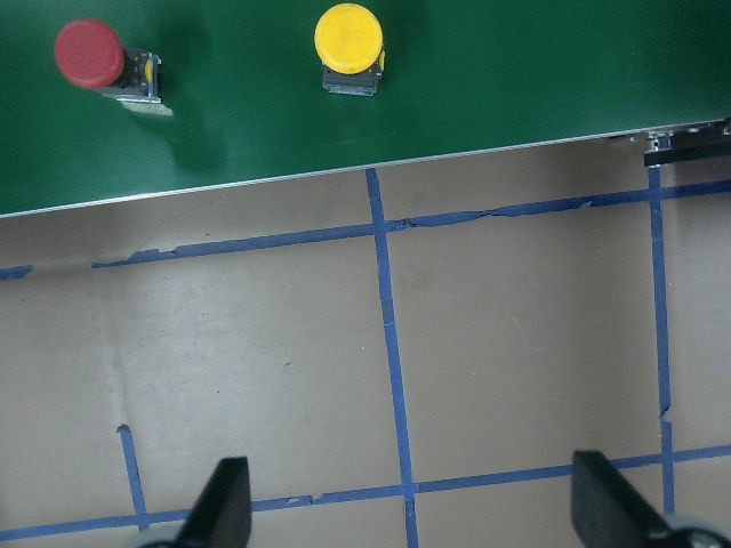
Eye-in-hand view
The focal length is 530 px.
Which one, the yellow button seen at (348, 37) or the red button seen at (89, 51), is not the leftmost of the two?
the yellow button
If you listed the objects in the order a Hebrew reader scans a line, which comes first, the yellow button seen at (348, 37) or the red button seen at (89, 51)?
the yellow button
